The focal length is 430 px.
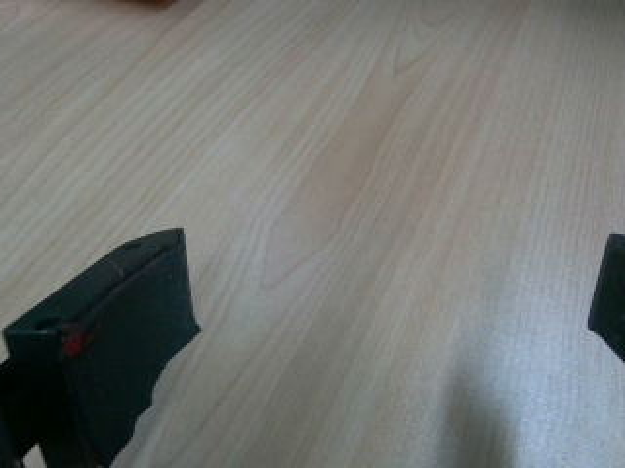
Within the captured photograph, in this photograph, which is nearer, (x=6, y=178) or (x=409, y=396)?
(x=409, y=396)

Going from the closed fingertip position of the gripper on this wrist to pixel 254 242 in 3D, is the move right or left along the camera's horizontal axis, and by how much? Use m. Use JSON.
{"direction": "left", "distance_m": 0.041}

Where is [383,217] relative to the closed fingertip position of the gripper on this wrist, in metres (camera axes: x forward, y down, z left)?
(0.045, -0.014, -0.007)

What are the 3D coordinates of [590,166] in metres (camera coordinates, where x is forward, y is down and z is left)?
(0.164, -0.028, -0.115)

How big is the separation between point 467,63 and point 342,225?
11.8 centimetres

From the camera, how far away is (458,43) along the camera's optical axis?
0.711 ft

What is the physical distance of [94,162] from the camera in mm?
184

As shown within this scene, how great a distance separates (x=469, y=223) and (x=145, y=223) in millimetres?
121

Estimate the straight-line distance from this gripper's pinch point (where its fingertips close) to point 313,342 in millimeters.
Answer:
39

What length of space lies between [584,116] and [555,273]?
0.293 feet

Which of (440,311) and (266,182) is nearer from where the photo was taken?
(440,311)

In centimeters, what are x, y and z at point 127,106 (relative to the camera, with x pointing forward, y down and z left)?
(20.3, -5.9, 8.4)

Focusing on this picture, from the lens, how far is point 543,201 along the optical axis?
0.156 meters

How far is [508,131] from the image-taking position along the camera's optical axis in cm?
17.8

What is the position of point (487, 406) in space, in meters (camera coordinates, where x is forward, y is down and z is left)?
(0.118, 0.050, -0.050)

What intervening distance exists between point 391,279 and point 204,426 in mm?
72

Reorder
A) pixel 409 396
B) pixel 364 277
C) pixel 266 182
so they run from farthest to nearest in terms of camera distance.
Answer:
pixel 266 182
pixel 364 277
pixel 409 396

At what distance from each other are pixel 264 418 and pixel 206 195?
0.285ft

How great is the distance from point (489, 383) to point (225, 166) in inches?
4.98

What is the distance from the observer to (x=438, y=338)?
130mm

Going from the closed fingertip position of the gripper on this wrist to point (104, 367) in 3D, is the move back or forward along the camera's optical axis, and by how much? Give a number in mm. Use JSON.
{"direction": "back", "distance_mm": 45}

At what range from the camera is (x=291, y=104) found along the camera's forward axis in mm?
197

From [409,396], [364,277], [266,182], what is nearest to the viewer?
[409,396]

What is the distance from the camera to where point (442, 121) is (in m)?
0.184

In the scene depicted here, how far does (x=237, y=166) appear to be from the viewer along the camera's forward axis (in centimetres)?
17.7

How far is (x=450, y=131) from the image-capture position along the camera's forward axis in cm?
18.1
